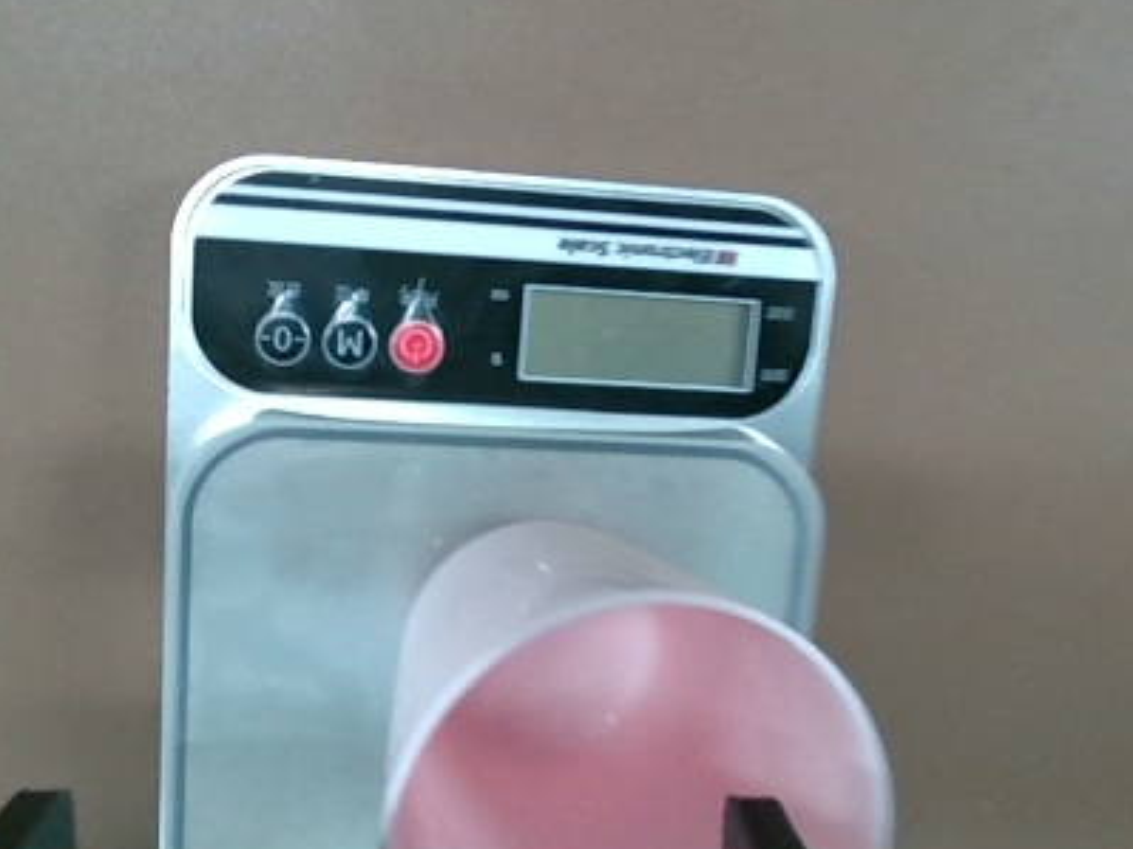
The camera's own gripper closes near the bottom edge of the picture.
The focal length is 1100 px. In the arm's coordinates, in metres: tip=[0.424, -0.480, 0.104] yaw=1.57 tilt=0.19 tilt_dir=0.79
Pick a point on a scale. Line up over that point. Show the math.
Scale: at (424, 362)
Going straight down, the gripper lands at: (403, 805)
Error right in the picture: about 0.013 m
Error up in the picture: about 0.053 m
Picture right, in the arm's axes = (cos(yaw), sin(yaw)) = (cos(1.57), sin(1.57)) = (0.001, 1.000)
Picture up, in the arm's axes = (-sin(yaw), cos(yaw)) = (-1.000, 0.001)
Move = error right * picture right + error up * picture up = 0.013 * (0.001, 1.000) + 0.053 * (-1.000, 0.001) = (-0.053, 0.013) m
New position = tip + move = (0.424, -0.480) + (-0.053, 0.013) = (0.371, -0.467) m
Distance to move = sqrt((-0.053)^2 + 0.013^2) = 0.055 m
Lined up to begin with (within 0.02 m)? 0.055 >= 0.02, so no
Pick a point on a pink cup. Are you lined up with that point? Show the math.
Pink cup: at (589, 697)
Going straight down, the gripper lands at: (403, 805)
Error right in the picture: about 0.046 m
Error up in the picture: about -0.023 m (as if seen from straight overhead; perspective puts the point's pixel above the landing spot)
Picture right, in the arm's axes = (cos(yaw), sin(yaw)) = (cos(1.57), sin(1.57)) = (0.001, 1.000)
Picture up, in the arm's axes = (-sin(yaw), cos(yaw)) = (-1.000, 0.001)
Move = error right * picture right + error up * picture up = 0.046 * (0.001, 1.000) + (-0.023) * (-1.000, 0.001) = (0.023, 0.046) m
New position = tip + move = (0.424, -0.480) + (0.023, 0.046) = (0.447, -0.434) m
Distance to move = sqrt(0.023^2 + 0.046^2) = 0.051 m
Lined up (within 0.02 m)? 0.051 >= 0.02, so no
